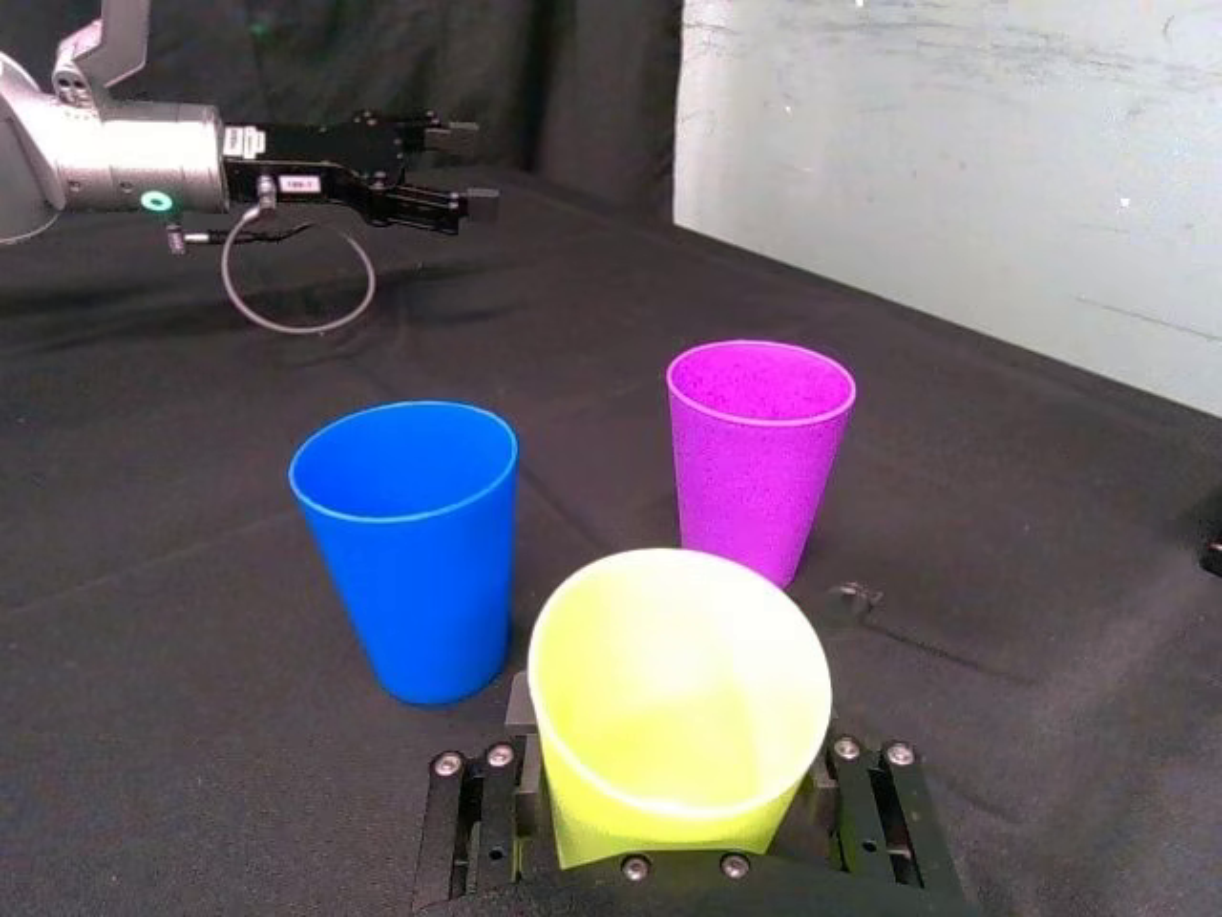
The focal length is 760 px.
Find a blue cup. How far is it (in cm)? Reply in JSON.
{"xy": [409, 543], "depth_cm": 19.1}
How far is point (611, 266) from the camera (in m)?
0.602
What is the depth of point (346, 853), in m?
0.198
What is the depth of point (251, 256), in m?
0.611
